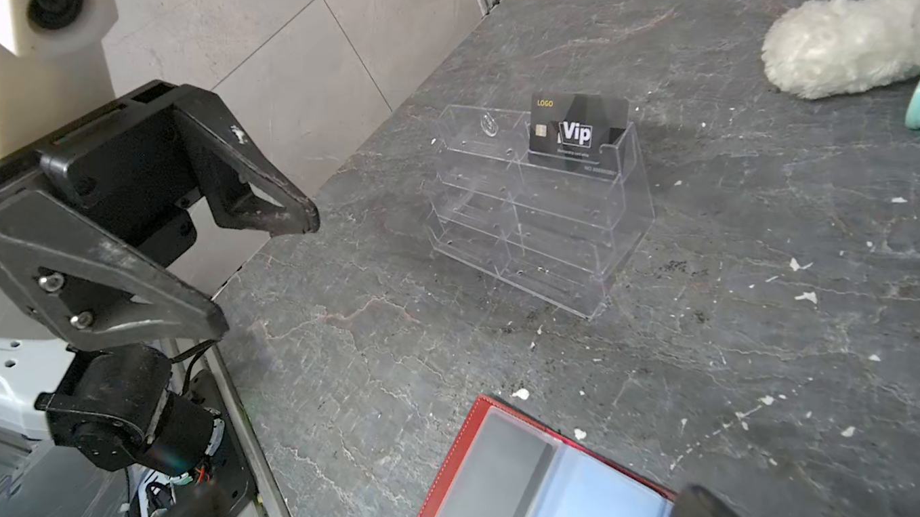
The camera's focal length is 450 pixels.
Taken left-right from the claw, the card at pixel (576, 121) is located 4 inches right.
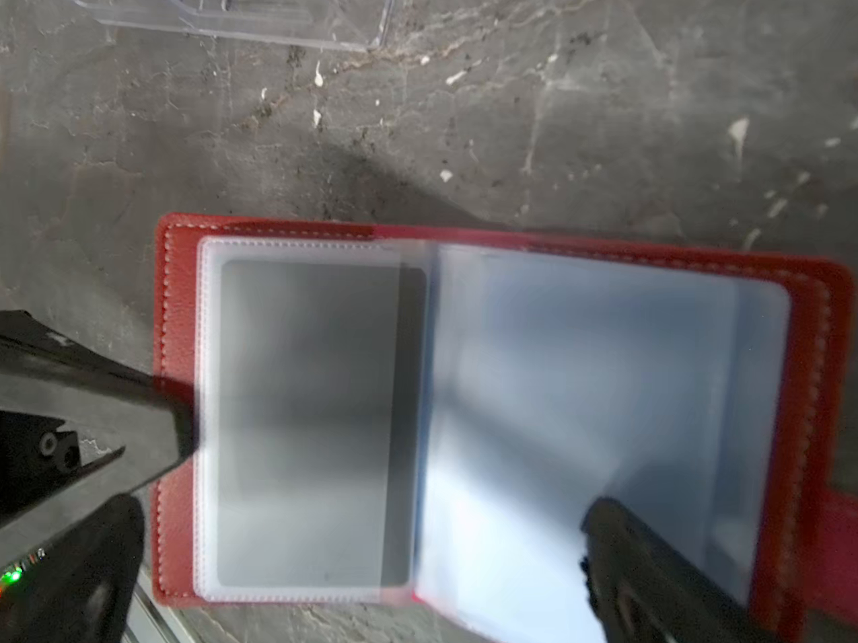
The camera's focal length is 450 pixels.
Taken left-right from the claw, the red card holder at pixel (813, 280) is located 3 inches right.
